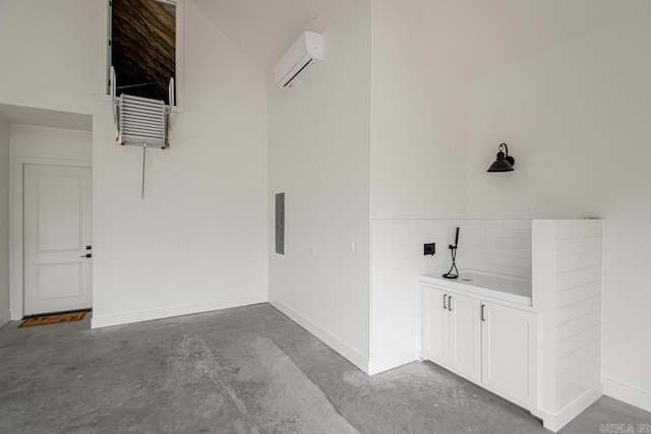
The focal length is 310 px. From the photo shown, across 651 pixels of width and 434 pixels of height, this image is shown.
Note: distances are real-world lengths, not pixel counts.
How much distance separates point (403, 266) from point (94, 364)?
3.20 metres

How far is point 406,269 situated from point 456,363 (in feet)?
2.97

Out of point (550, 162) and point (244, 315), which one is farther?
point (244, 315)

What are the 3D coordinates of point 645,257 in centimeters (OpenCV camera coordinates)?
(239, 30, 235)

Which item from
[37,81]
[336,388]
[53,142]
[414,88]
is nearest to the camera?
[336,388]

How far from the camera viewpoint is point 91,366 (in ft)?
10.1

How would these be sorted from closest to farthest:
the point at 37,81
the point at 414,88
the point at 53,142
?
1. the point at 414,88
2. the point at 37,81
3. the point at 53,142

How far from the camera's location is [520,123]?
10.0ft

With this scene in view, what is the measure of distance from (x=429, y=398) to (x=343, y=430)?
79cm

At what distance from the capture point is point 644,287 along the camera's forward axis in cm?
235

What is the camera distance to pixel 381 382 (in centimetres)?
272

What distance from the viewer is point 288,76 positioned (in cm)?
392

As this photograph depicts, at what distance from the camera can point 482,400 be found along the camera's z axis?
2.46m

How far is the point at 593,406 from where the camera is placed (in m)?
2.39

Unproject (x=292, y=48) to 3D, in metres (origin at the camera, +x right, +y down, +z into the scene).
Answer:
(-0.39, -1.99, 3.71)

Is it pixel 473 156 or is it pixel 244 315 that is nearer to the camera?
pixel 473 156

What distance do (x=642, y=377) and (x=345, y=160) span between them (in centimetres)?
293

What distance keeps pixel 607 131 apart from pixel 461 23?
156cm

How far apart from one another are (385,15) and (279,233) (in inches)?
121

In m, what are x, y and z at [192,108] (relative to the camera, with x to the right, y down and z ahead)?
(-1.95, -1.60, 4.62)

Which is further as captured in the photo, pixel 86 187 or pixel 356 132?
pixel 86 187

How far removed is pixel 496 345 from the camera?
244 centimetres

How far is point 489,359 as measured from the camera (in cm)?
249
